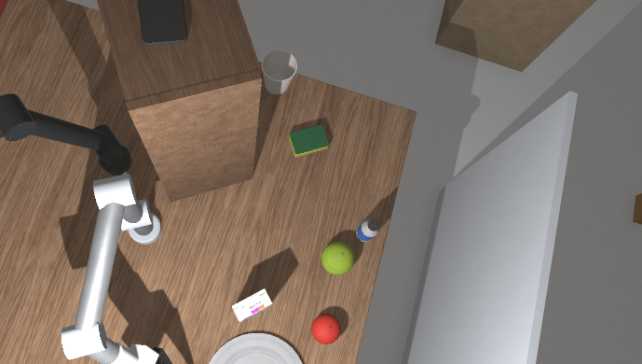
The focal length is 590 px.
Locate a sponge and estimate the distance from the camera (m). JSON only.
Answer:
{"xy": [308, 140], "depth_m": 1.576}

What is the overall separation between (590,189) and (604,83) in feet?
1.611

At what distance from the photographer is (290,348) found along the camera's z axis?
1.444 meters

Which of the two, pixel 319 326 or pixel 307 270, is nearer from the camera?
pixel 319 326

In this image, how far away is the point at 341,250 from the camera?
146.3cm

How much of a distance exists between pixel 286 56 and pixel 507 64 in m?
1.246

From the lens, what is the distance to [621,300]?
226.3cm

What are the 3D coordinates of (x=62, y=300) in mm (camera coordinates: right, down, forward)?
(-611, 279, 1419)

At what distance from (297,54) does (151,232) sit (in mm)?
1138

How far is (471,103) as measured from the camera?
94.39 inches

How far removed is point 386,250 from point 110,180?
4.221ft

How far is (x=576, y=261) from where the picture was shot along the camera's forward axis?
7.479 ft

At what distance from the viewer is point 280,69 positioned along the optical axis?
1.622m

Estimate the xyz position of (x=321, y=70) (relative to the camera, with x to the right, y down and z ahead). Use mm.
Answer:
(0, -439, 2344)

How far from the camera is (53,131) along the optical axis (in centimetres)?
115.0

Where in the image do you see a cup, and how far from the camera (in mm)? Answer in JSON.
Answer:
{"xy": [278, 70], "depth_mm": 1628}

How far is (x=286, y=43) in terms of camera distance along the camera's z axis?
2.354 metres

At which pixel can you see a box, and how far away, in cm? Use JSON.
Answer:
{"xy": [252, 305], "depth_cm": 130.3}
